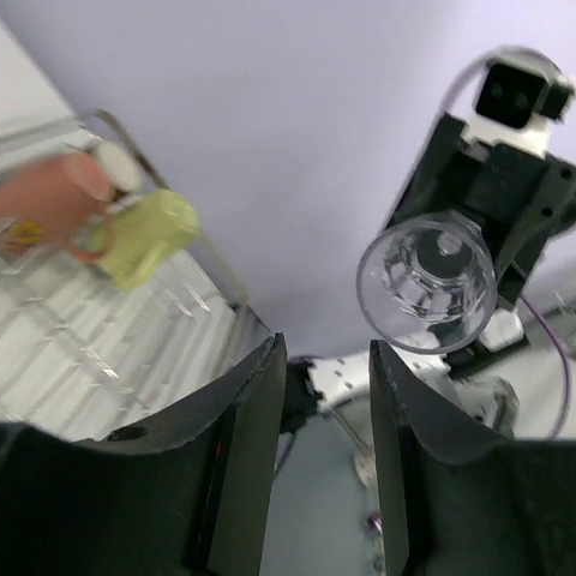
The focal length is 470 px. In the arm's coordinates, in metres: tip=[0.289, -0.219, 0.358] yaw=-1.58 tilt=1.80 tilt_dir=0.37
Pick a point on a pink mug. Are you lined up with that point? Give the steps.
Pink mug: pixel (52, 197)
Where the gripper would land if lowered vertically: left of the picture
Error right in the picture ~ -0.117 m, after correcting for the viewing angle (in raw pixels, the point is right of the landing spot)
Error up in the picture ~ 0.288 m
Picture right, in the arm's axes = (cos(yaw), sin(yaw)) = (cos(-1.58), sin(-1.58)) = (-0.009, -1.000)
Picture up, in the arm's axes = (-sin(yaw), cos(yaw)) = (1.000, -0.009)
Move = error right * picture right + error up * picture up = -0.117 * (-0.009, -1.000) + 0.288 * (1.000, -0.009) = (0.289, 0.114) m
New position = tip + move = (0.289, -0.219) + (0.289, 0.114) = (0.578, -0.105) m
Length of the move = sqrt(0.289**2 + 0.114**2) = 0.311 m
Lined up (within 0.02 m)? 0.311 >= 0.02, so no
